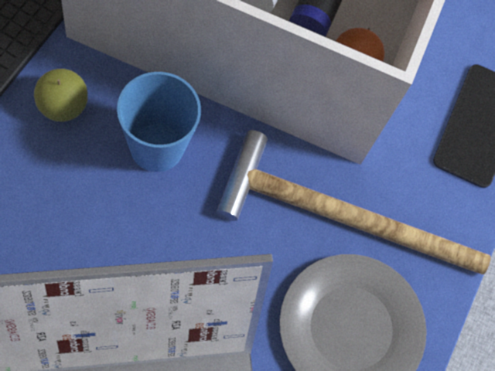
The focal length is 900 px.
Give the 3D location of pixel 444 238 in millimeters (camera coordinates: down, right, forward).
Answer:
(63, 234, 1075)

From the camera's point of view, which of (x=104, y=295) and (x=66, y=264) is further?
(x=66, y=264)

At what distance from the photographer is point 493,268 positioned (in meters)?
1.939

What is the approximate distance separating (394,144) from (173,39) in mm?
310

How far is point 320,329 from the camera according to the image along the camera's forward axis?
1033 millimetres

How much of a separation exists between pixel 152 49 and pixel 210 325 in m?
0.344

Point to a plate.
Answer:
(352, 318)

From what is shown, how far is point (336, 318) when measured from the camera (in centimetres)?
104.0

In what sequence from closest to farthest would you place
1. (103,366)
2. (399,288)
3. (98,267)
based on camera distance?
(98,267), (103,366), (399,288)

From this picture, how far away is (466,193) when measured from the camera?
1119 mm

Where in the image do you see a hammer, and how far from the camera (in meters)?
[334, 209], 1.065 meters

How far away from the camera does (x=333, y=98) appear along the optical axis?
3.279ft

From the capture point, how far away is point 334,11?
3.465 ft

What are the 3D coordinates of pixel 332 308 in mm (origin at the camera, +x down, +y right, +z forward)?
(142, 99, 1044)

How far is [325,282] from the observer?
1048mm

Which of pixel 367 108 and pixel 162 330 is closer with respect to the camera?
pixel 162 330

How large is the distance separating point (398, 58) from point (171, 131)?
292 mm

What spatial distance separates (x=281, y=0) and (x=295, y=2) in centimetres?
1.7

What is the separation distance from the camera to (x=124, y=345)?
0.939 meters
